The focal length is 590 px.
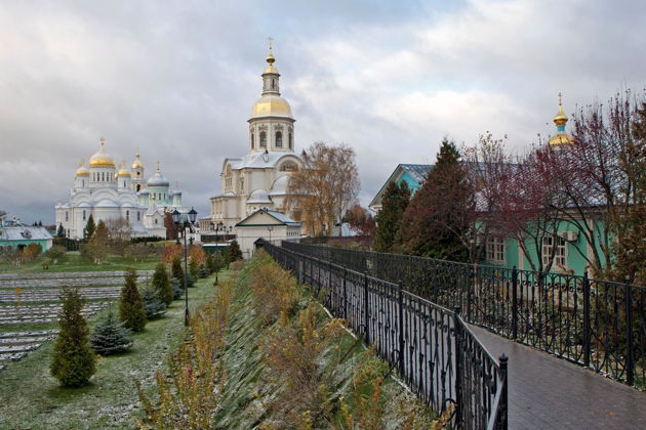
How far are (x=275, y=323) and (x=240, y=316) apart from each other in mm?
4353

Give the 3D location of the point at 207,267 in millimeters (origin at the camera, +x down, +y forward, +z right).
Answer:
(3042, 34219, -6644)

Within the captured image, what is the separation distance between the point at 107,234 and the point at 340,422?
1961 inches

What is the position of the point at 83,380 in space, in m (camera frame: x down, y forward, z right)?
(2.63, 9.45, -3.81)

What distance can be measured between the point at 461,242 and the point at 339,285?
10865 millimetres

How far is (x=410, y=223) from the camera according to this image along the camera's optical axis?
1945 cm

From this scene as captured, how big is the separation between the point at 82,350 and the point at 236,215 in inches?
2426

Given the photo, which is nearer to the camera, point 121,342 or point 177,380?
point 177,380

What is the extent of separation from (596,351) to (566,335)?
591mm

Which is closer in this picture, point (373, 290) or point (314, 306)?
point (373, 290)

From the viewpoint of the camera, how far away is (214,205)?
73.6 metres

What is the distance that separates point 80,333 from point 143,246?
1498 inches

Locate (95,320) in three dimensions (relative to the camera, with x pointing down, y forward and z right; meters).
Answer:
(2.86, 16.03, -6.13)

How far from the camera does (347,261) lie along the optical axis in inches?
655

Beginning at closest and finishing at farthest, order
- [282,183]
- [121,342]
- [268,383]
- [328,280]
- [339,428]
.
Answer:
1. [339,428]
2. [268,383]
3. [328,280]
4. [121,342]
5. [282,183]

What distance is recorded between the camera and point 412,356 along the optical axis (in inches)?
222

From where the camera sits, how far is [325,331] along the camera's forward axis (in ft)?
19.8

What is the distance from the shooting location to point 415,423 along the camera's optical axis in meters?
4.26

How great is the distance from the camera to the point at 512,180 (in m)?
17.2

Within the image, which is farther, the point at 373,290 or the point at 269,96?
the point at 269,96

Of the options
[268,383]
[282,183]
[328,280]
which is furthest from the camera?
[282,183]

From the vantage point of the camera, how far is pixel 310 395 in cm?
539

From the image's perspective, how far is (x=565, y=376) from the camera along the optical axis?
21.8ft
